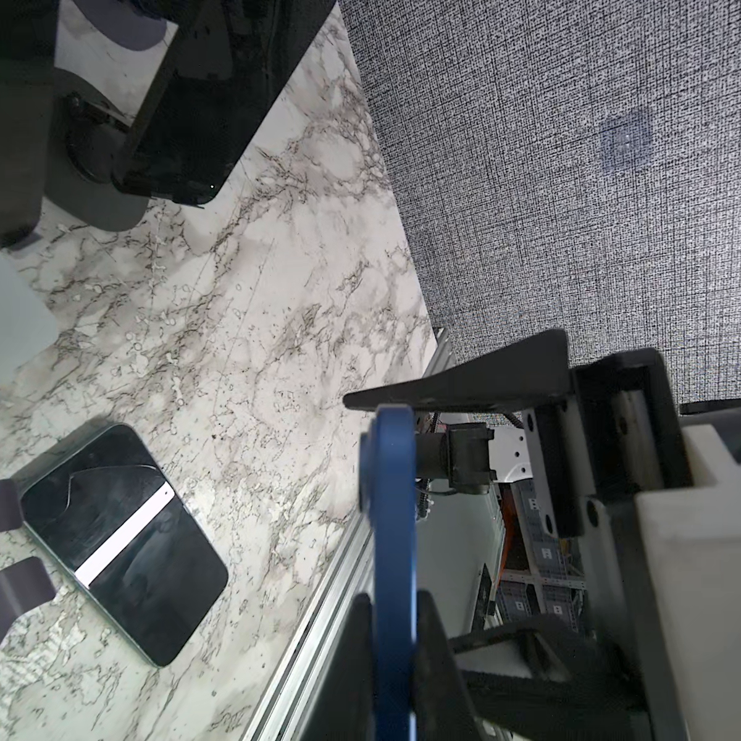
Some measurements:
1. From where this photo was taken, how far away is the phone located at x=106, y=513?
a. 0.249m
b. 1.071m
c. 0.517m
a
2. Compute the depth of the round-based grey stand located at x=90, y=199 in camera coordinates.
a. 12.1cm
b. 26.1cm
b
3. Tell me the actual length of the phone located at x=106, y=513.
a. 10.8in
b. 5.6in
b
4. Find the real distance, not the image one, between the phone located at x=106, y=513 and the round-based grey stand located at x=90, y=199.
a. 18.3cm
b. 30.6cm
a
